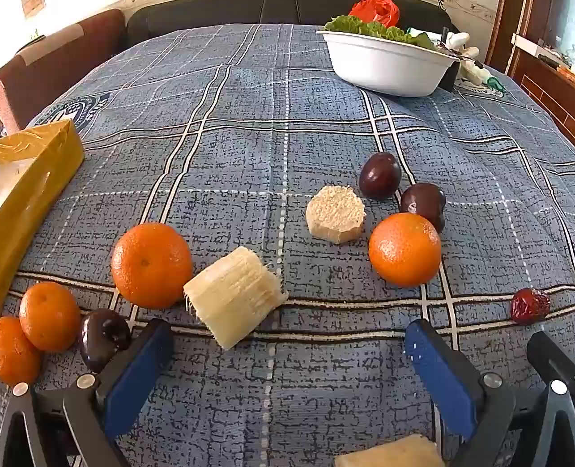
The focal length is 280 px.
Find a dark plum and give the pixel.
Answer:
(104, 338)

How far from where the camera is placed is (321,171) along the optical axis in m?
0.173

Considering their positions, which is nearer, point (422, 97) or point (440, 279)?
point (440, 279)

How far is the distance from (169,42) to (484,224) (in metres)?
0.610

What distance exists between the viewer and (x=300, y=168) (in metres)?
0.175

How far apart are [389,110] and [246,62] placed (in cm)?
22.9

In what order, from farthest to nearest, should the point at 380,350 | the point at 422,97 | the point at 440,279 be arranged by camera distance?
the point at 422,97
the point at 440,279
the point at 380,350

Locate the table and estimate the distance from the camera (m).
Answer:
(273, 128), 0.206 m

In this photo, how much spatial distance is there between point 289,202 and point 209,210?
0.046 meters

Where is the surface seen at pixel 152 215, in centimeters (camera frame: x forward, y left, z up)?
(15.1, 8.1, 1.1)

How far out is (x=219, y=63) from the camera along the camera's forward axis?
0.327m

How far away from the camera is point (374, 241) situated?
11.8 centimetres

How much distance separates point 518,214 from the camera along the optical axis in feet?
0.465

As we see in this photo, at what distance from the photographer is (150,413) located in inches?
3.36

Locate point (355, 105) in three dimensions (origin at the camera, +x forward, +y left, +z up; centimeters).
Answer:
(21.7, -5.9, 11.2)

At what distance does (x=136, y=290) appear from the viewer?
0.098 m

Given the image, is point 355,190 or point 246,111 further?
point 246,111

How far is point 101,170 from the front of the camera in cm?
18.4

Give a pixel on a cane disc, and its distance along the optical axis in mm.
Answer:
(336, 214), 132 mm
